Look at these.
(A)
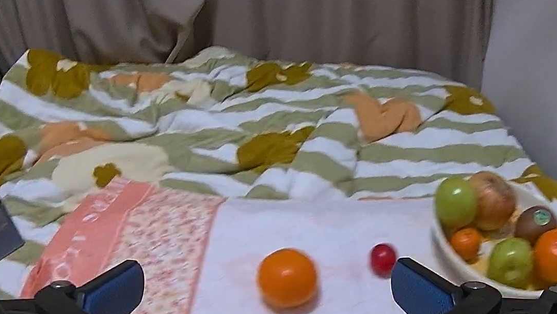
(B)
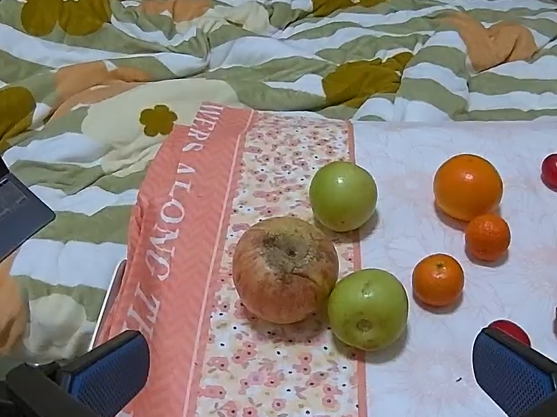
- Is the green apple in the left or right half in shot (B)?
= right
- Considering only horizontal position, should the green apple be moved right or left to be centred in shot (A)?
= left
